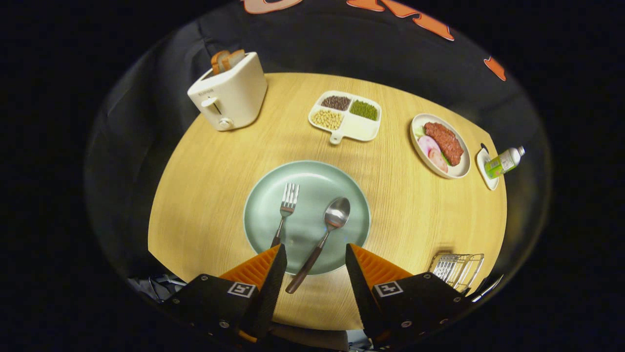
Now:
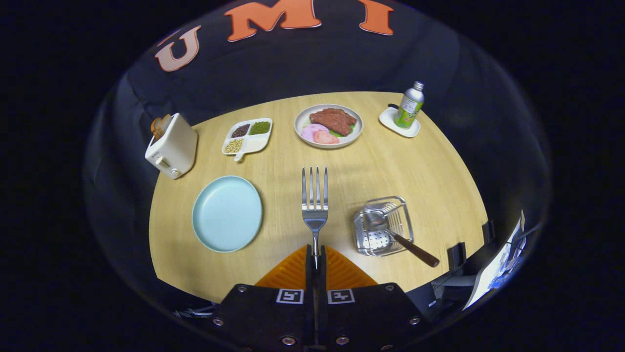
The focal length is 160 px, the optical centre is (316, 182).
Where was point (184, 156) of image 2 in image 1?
[247, 106]
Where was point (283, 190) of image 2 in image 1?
[386, 208]
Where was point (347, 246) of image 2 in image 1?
hidden
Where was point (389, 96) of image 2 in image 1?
[482, 134]
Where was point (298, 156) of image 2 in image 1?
[407, 170]
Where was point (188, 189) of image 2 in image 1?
[238, 152]
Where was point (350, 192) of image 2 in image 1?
[442, 231]
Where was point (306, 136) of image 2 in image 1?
[422, 149]
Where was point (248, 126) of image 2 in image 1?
[347, 100]
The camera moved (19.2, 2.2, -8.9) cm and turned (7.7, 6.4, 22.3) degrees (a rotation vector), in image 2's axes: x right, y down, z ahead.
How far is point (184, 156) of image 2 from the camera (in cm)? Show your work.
Same point in image 1: (247, 106)
Lens distortion: too large to triangulate
Depth ≈ 38.9 cm
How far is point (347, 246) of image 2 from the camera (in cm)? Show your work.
Same point in image 1: hidden, so can't triangulate
Depth ≈ 29.3 cm
